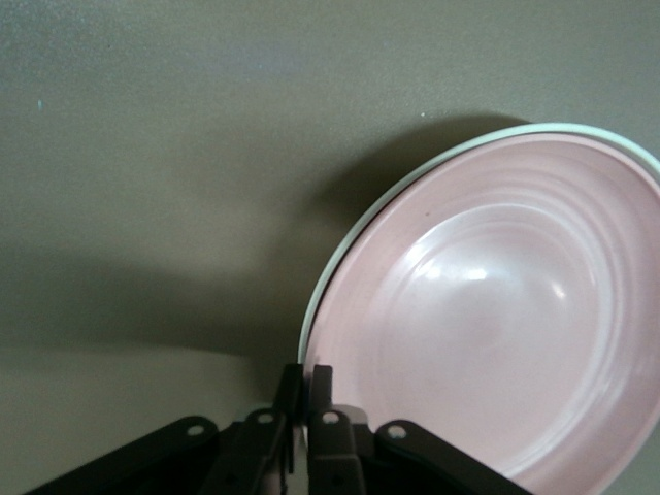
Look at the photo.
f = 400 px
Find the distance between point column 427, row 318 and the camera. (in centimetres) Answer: 17.5 cm
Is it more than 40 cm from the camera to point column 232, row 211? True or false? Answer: false
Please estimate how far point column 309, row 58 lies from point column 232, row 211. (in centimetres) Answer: 6.6 cm
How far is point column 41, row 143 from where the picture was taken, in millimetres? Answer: 140 mm
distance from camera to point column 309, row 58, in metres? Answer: 0.147 m
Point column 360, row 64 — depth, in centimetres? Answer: 15.1 cm
